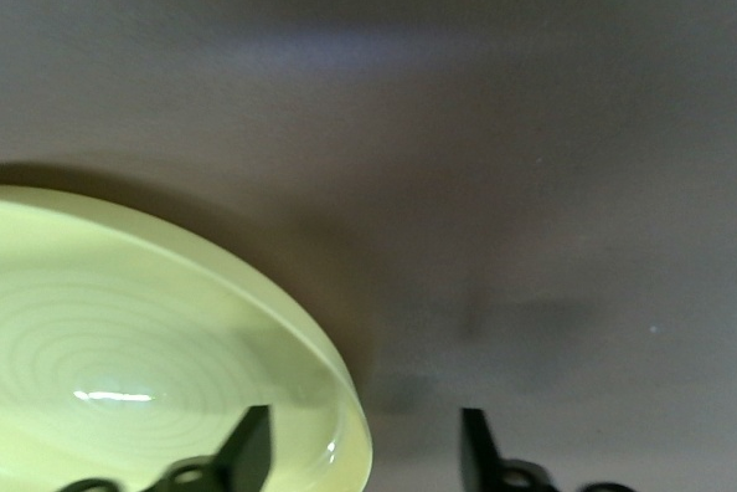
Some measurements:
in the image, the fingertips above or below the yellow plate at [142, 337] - below
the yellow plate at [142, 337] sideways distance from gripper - 7 centimeters to the left
